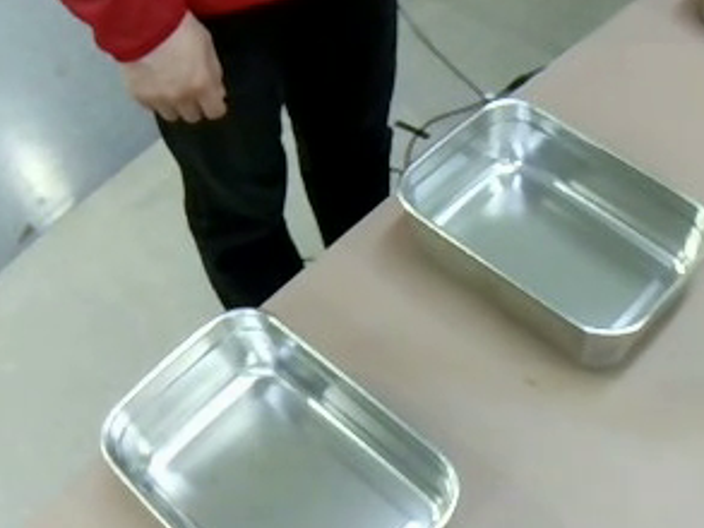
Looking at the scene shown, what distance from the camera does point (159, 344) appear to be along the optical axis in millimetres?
1670

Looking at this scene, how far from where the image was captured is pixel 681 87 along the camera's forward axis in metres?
0.670

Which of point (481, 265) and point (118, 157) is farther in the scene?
point (118, 157)

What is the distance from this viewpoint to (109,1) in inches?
27.14

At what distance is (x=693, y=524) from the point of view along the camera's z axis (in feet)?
1.495

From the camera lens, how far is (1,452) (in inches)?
61.96

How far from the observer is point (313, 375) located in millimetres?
501

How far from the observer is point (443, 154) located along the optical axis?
0.580 m

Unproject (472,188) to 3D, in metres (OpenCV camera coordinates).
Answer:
(0.083, -0.054, 0.609)

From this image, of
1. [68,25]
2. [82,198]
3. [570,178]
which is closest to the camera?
[570,178]

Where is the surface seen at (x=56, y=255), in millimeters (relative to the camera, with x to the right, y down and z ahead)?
(-647, -32, 1846)

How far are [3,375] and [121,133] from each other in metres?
0.663

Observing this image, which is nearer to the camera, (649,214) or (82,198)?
(649,214)

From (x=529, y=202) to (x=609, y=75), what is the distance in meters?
0.160

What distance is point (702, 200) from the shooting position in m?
0.597

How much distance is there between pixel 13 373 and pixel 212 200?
78.6 centimetres

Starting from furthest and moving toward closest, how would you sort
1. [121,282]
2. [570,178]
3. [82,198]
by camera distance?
[82,198], [121,282], [570,178]

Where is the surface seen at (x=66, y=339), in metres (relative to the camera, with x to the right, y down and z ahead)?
(-0.582, 0.141, 1.707)

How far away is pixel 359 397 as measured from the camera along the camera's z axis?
1.552 feet

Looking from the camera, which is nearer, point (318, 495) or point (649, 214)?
point (318, 495)

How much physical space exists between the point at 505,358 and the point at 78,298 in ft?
4.594

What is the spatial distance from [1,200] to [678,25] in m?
1.675

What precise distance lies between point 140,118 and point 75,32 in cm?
47.8
